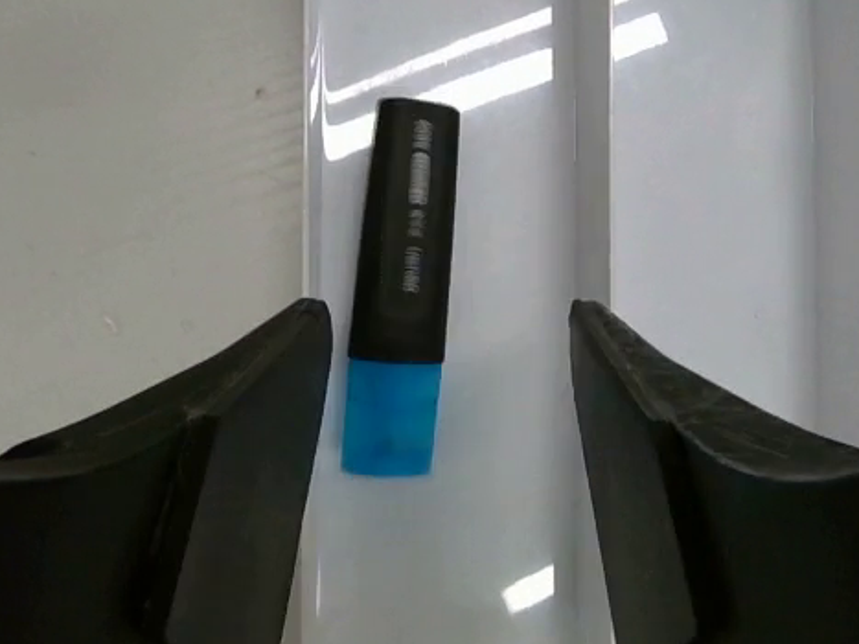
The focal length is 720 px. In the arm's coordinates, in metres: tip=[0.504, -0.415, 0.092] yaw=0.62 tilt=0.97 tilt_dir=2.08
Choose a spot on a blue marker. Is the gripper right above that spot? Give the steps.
Blue marker: at (401, 260)
Where the gripper would land: (427, 308)
Offset right in the picture ≈ -0.007 m
Offset up in the picture ≈ 0.013 m
Picture right, in the arm's axes = (cos(yaw), sin(yaw)) = (cos(0.62), sin(0.62)) = (0.814, 0.581)
Picture up, in the arm's axes = (-sin(yaw), cos(yaw)) = (-0.581, 0.814)
Move = offset right × picture right + offset up × picture up = -0.007 × (0.814, 0.581) + 0.013 × (-0.581, 0.814) = (-0.013, 0.007) m
Goal = tip + move = (0.504, -0.415) + (-0.013, 0.007) = (0.491, -0.408) m
Length of the move = √((-0.013)² + 0.007²) = 0.015 m
Lined up (within 0.02 m)? 0.015 < 0.02, so yes
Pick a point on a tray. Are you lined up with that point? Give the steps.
Tray: at (593, 6)
Where the gripper would land: (427, 308)
Offset right in the picture ≈ 0.047 m
Offset up in the picture ≈ 0.087 m
Picture right, in the arm's axes = (cos(yaw), sin(yaw)) = (cos(0.62), sin(0.62)) = (0.814, 0.581)
Picture up, in the arm's axes = (-sin(yaw), cos(yaw)) = (-0.581, 0.814)
Move = offset right × picture right + offset up × picture up = 0.047 × (0.814, 0.581) + 0.087 × (-0.581, 0.814) = (-0.012, 0.098) m
Goal = tip + move = (0.504, -0.415) + (-0.012, 0.098) = (0.492, -0.317) m
Length of the move = √((-0.012)² + 0.098²) = 0.099 m
Lined up (within 0.02 m)? 0.099 ≥ 0.02, so no
